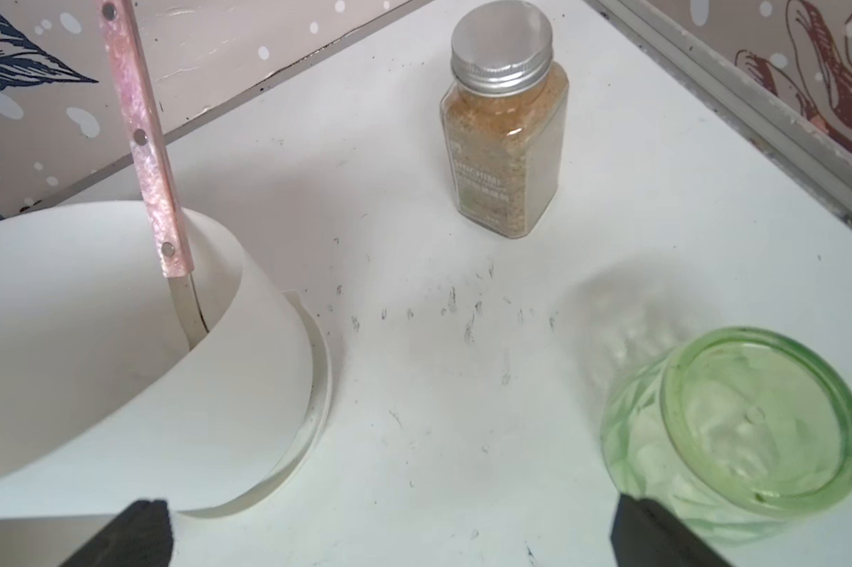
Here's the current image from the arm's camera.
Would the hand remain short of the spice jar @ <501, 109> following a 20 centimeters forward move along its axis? No
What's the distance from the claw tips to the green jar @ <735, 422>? About 13.0 centimeters
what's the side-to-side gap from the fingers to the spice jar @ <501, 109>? Right 4.8 centimeters
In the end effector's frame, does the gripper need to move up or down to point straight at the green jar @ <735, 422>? Down
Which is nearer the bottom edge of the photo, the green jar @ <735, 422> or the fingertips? The fingertips
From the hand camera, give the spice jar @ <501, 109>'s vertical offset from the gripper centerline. Up 4.7 centimeters
